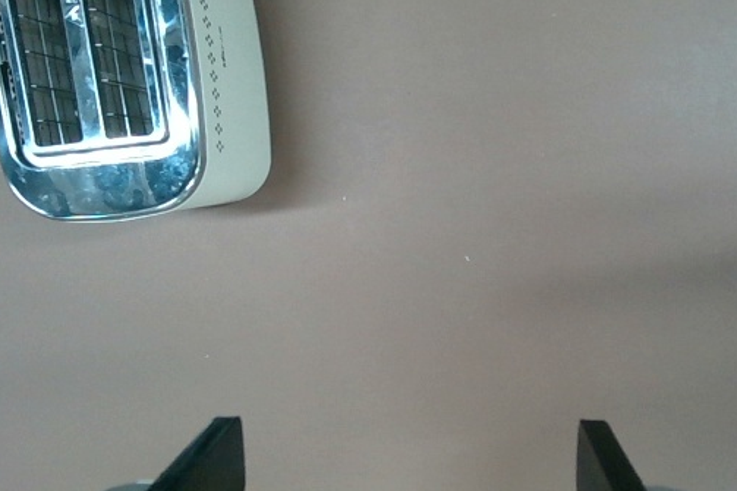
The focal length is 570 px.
To line the gripper up with the toaster in its own frame, it must move 17.9 centimetres up.
Relative to the gripper, the toaster is on the left.
Along the tool axis, the toaster sits beyond the tool tip by 27.8 centimetres.
